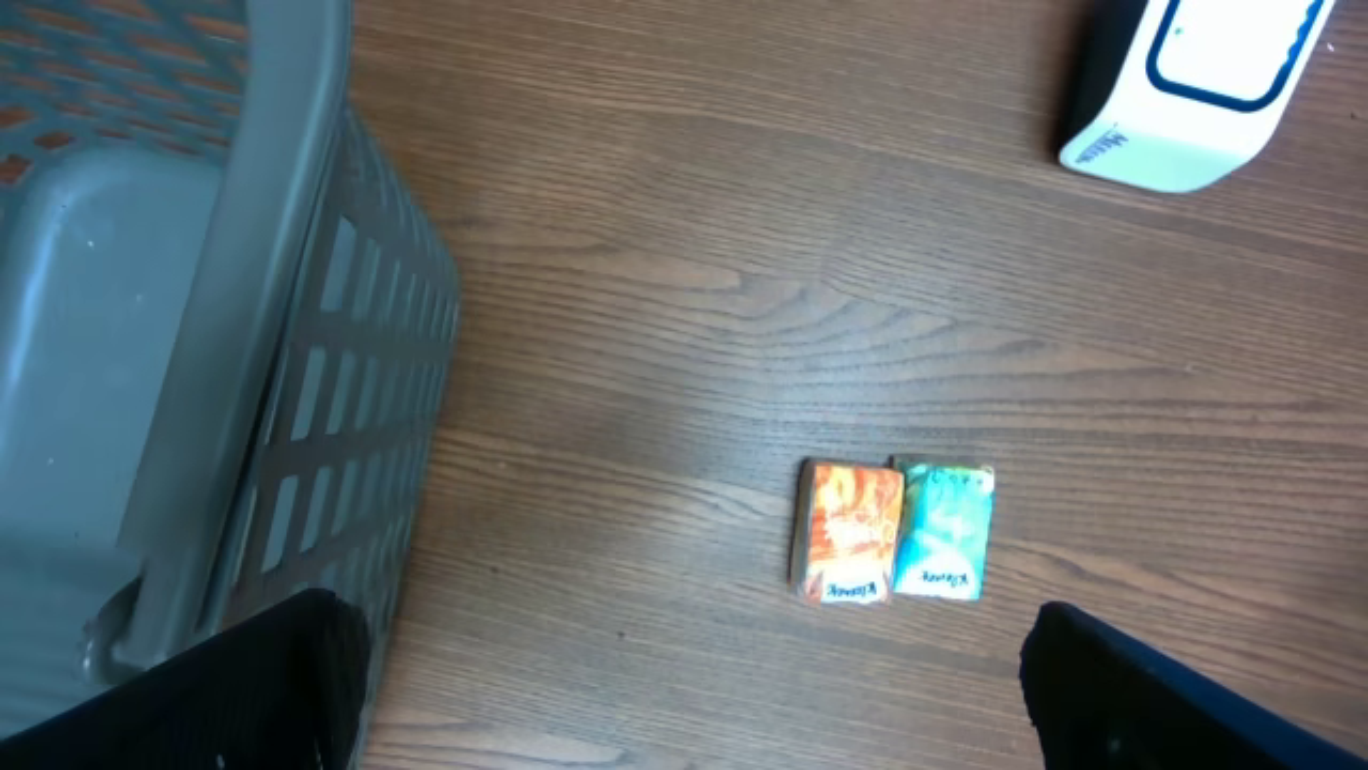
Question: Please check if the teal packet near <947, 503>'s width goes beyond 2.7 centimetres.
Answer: Yes.

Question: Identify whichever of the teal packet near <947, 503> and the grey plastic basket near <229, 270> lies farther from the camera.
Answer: The teal packet.

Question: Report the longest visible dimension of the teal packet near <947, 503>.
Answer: About 7.1 centimetres.

